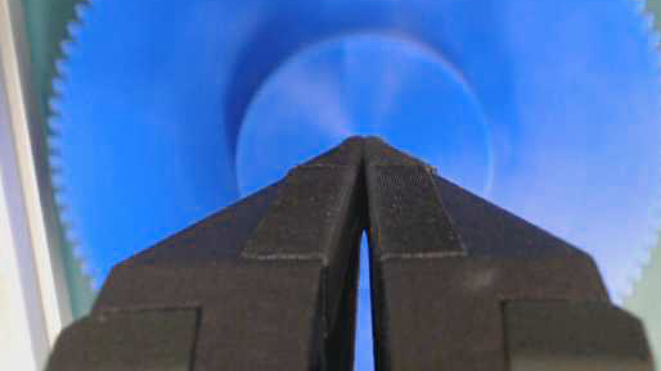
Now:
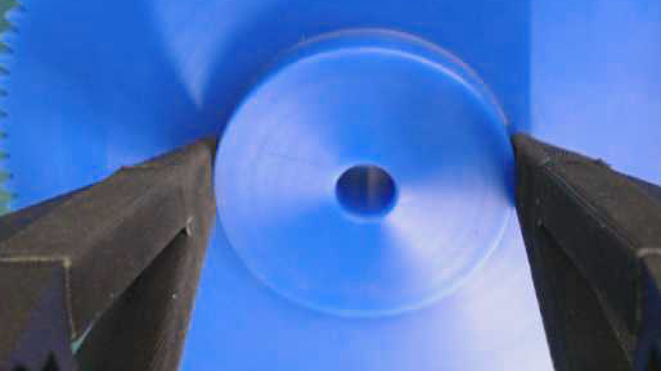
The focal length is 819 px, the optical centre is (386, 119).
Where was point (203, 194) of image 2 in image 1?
moved
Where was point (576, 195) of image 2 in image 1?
on the gripper
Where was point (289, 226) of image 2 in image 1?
out of view
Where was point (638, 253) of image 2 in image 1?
on the gripper
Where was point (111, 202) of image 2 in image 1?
on the gripper
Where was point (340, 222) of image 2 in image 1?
out of view
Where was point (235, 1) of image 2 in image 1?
out of view
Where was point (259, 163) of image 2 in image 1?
out of view
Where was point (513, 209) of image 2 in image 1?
moved
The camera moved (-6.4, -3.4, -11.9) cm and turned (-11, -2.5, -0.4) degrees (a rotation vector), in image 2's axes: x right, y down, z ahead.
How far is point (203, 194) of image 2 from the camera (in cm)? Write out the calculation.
Match in image 1: it moved, so can't triangulate
Depth by eye ≈ 15.5 cm
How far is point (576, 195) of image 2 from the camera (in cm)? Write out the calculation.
Match in image 1: it moves with the camera, so can't triangulate
Depth by eye ≈ 12.5 cm
